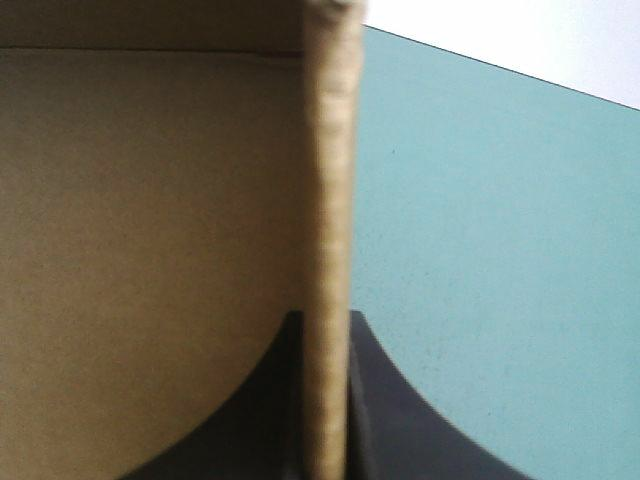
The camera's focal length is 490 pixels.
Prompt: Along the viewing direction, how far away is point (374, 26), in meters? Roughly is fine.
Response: 0.51 meters

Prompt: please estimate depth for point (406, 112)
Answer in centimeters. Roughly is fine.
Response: 49 centimeters

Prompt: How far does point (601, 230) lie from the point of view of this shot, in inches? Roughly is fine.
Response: 19 inches

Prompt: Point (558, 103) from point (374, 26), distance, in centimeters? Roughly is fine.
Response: 21 centimeters

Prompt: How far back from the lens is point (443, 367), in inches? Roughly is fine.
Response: 17 inches

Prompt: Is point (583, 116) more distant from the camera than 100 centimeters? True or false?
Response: False

